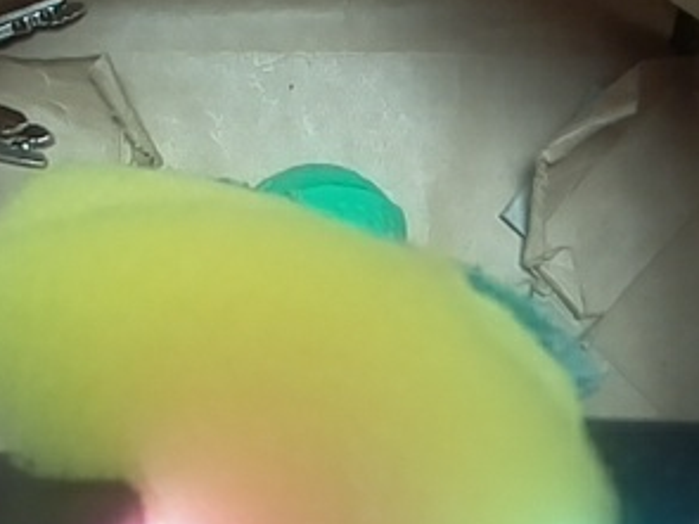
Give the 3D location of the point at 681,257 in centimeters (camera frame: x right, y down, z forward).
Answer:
(9.0, -0.1, 21.3)

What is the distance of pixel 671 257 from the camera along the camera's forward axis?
213mm

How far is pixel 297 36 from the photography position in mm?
204

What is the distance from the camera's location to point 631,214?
0.212 m

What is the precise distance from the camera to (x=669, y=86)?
0.210 m

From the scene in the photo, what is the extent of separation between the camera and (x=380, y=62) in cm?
20.7

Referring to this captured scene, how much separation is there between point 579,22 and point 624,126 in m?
0.031

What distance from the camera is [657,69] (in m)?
0.208

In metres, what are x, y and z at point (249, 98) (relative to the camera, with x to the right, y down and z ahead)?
(-0.026, -0.043, 0.203)

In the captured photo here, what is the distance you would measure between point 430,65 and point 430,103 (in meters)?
0.010

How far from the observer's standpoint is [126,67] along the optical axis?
0.198 metres

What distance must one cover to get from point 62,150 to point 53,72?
2.0 cm

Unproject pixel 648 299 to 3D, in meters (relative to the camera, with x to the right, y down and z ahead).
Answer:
(0.080, 0.010, 0.212)

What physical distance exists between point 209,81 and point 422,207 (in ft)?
0.213

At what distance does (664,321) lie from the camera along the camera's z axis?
0.696 ft

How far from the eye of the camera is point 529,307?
0.687 ft
